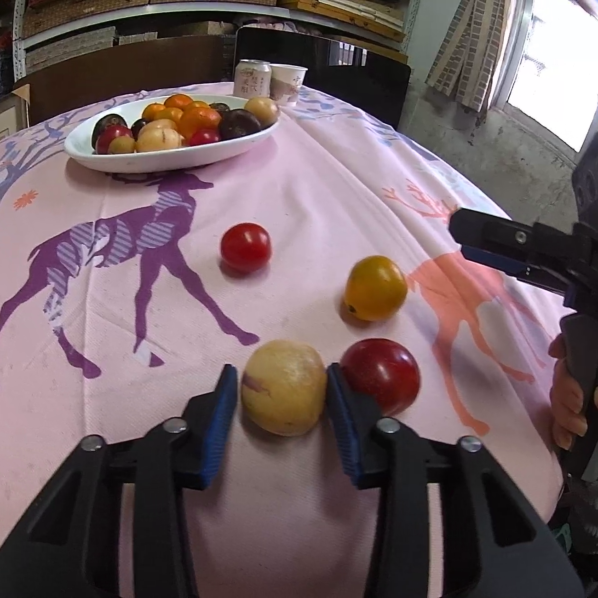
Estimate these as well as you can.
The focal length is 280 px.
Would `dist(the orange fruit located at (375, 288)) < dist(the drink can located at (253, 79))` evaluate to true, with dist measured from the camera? Yes.
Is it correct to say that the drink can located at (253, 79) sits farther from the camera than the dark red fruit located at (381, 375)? Yes.
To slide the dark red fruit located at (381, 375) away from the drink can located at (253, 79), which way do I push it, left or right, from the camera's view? Right.
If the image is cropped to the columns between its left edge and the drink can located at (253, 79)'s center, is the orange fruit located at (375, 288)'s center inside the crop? No.
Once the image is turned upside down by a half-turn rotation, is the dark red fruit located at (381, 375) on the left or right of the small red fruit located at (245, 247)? Left.
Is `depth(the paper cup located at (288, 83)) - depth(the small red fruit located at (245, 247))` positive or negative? Positive.
